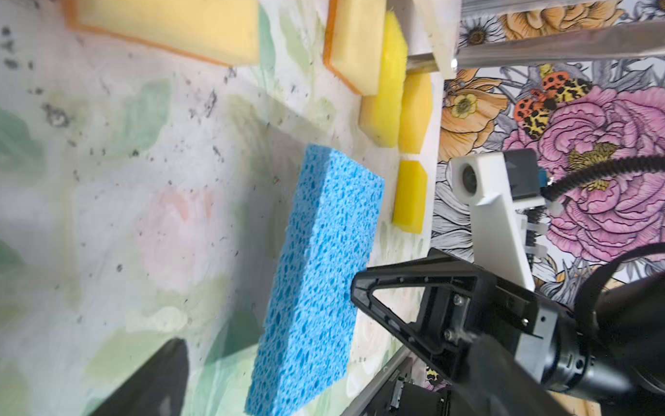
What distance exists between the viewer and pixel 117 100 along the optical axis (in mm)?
114

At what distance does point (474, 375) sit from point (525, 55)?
37.9 cm

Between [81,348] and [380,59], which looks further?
[380,59]

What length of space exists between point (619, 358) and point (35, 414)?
27.9 centimetres

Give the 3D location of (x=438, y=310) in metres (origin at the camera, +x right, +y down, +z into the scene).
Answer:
(0.068, 0.060, 0.217)

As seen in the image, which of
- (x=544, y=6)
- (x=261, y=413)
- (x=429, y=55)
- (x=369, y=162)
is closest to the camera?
(x=261, y=413)

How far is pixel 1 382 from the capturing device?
9.9cm

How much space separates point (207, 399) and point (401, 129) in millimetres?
340

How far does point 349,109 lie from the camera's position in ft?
0.943

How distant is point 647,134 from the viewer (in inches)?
24.89

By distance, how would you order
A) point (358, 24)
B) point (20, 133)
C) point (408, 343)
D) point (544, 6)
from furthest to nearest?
point (544, 6)
point (358, 24)
point (408, 343)
point (20, 133)

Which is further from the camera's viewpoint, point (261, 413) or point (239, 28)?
point (261, 413)

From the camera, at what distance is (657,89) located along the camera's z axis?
628 mm

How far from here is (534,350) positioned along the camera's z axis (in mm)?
185

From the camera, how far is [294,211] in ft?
0.533

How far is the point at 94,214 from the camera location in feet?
0.372

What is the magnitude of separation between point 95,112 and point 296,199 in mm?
87

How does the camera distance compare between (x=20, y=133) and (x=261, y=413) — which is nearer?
(x=20, y=133)

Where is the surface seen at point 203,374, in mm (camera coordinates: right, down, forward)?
(-64, 75, 170)

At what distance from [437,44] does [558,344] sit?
0.271 metres

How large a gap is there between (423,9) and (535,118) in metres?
0.583

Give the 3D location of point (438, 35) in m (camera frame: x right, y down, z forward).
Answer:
(0.107, -0.163, 0.312)

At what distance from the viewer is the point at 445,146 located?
2.621ft
